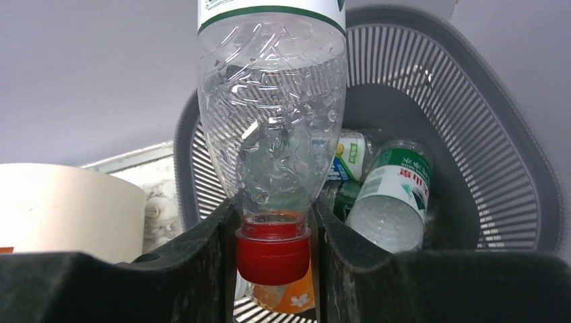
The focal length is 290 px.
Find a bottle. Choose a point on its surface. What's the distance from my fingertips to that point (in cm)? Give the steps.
Where the fingertips would meet: at (274, 199), depth ≈ 14.9 cm
Bottle: at (272, 75), depth ≈ 11.1 cm
Ahead = object depth - fingertip depth = 11.1 - 14.9 = -3.8 cm
Right of the fingertips ≈ 0.1 cm
Down from the fingertips ≈ -5.2 cm
Straight-line distance = sqrt(ahead^2 + right^2 + down^2) = sqrt((-3.8)^2 + 0.1^2 + (-5.2)^2) = 6.4 cm
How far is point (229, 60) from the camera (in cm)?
11.3
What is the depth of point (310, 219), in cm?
12.5
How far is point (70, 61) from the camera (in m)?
0.378
